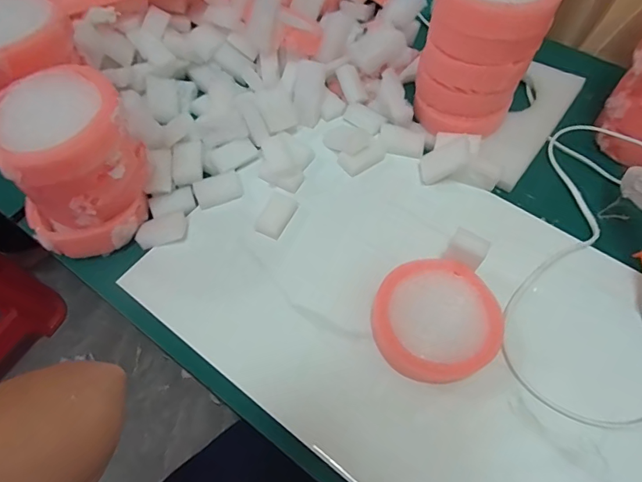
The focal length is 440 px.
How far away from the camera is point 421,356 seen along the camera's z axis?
0.346 m

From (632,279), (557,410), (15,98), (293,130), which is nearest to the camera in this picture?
(15,98)

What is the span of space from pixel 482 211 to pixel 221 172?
10.28 inches

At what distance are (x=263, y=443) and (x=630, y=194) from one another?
18.27 inches

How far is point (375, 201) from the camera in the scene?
0.445 metres

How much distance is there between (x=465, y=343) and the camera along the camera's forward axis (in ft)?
1.145

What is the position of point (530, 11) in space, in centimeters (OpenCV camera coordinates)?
(16.9, -18.6, 37.2)

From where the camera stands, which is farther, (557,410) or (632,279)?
(632,279)

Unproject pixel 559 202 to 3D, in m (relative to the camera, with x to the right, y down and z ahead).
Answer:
(0.236, -0.038, 0.457)

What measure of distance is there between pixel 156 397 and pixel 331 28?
0.915 metres

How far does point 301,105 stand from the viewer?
0.470 meters

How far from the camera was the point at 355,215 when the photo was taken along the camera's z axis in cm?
43.7

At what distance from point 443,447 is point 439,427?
0.047 feet

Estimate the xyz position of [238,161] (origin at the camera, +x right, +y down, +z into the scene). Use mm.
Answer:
(-87, -82, 450)

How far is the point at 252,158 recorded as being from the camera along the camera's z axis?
454mm

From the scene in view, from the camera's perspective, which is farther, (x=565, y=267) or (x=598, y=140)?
(x=598, y=140)

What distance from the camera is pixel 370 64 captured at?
50.7cm

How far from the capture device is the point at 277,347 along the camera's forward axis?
37.8 cm

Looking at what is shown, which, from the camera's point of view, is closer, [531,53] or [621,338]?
[621,338]

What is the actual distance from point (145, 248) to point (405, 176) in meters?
0.267

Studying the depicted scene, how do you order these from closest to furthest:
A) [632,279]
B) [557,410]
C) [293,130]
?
[557,410]
[632,279]
[293,130]

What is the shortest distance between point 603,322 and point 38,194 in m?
0.468

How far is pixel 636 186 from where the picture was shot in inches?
16.16
